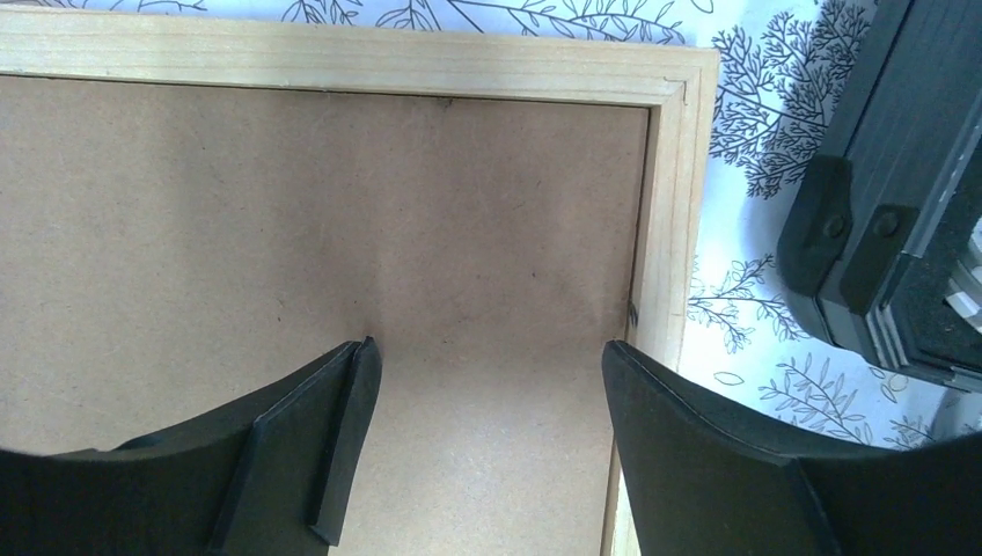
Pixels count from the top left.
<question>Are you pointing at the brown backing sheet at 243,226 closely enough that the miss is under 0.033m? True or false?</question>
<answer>false</answer>
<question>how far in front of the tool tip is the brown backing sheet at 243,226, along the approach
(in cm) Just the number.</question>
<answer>2.1</answer>
